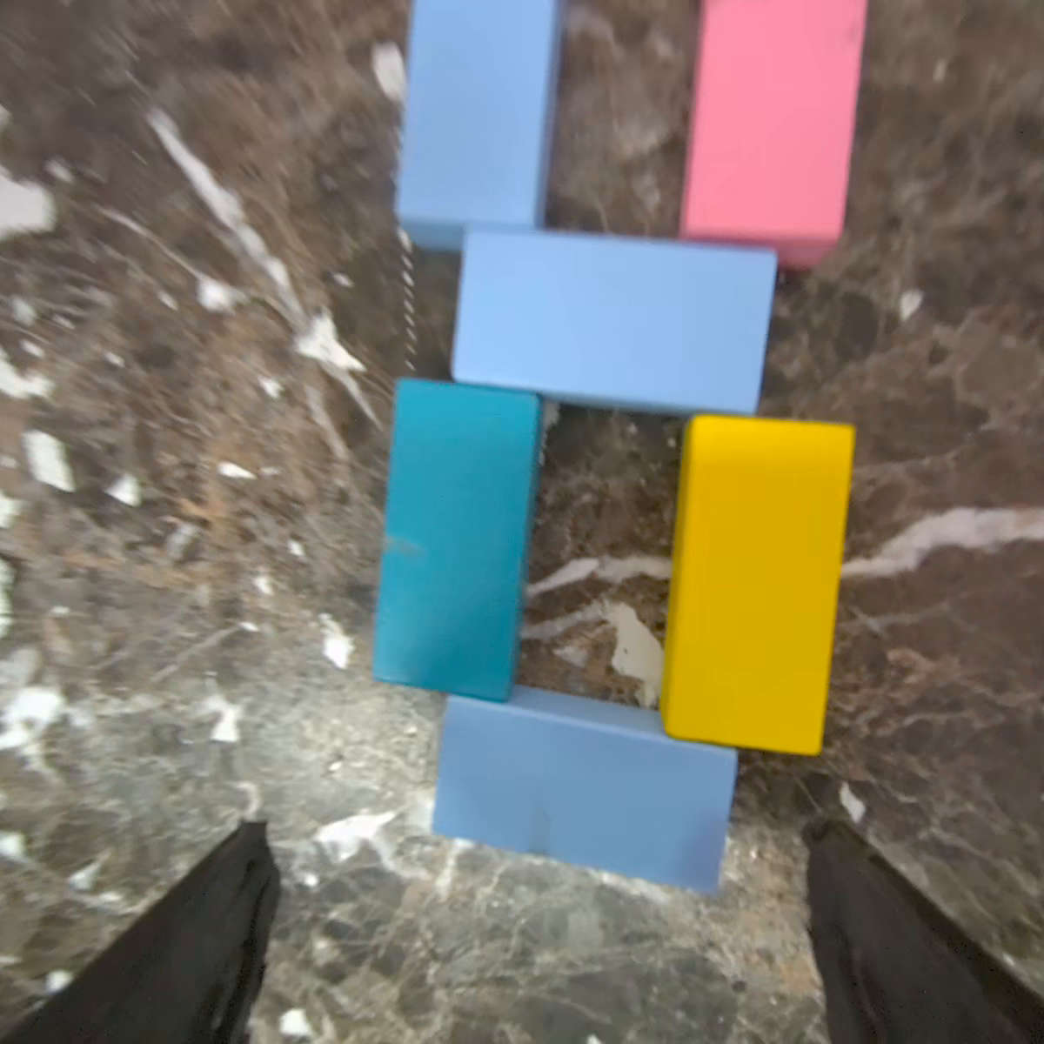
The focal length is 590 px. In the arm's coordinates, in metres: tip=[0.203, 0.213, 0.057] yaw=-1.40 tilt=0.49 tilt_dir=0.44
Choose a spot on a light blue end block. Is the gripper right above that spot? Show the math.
Light blue end block: at (581, 795)
Going straight down, the gripper lands at: (558, 783)
Gap right in the picture ≈ 0.005 m
Gap up in the picture ≈ -0.002 m
Picture right, in the arm's axes = (cos(yaw), sin(yaw)) = (cos(-1.40), sin(-1.40)) = (0.170, -0.985)
Picture up, in the arm's axes = (-sin(yaw), cos(yaw)) = (0.985, 0.170)
Move = gap right · picture right + gap up · picture up = 0.005 · (0.170, -0.985) + (-0.002) · (0.985, 0.170) = (-0.001, -0.005) m
New position = tip + move = (0.203, 0.213) + (-0.001, -0.005) = (0.202, 0.208) m
Distance to move = √((-0.001)² + (-0.005)²) = 0.005 m
Lined up (within 0.02 m)? 0.005 < 0.02, so yes
